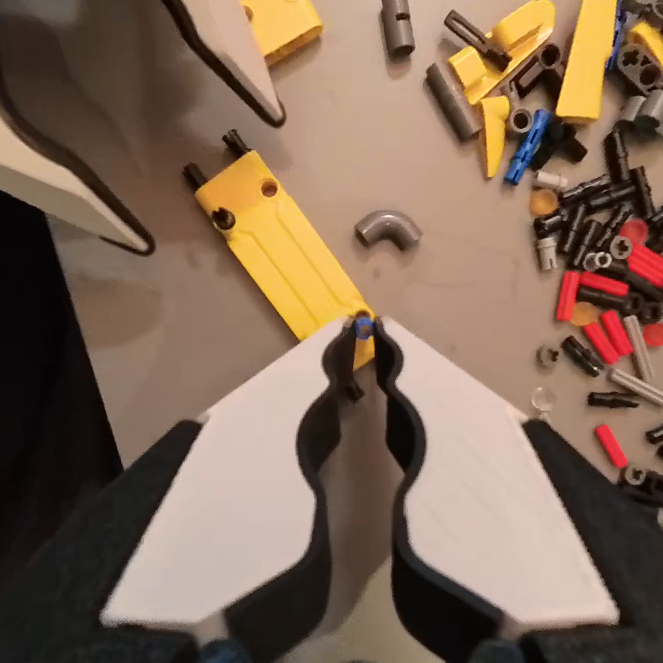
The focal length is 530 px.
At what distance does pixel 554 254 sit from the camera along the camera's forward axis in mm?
168

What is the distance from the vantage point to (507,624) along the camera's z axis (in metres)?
0.060

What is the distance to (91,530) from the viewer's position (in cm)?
7.6

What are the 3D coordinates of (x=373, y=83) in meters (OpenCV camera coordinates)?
(0.015, -0.077, 0.171)

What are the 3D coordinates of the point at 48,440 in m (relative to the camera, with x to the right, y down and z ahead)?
(-0.128, 0.051, 0.251)

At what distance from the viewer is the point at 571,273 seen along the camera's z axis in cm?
16.8

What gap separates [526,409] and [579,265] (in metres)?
0.051

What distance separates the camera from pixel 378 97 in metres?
0.172

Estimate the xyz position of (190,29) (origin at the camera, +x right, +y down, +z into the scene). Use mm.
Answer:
(-30, -67, 126)

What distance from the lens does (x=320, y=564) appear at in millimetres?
70

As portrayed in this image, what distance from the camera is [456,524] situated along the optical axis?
73mm

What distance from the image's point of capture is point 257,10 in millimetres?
165

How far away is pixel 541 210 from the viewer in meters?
0.170
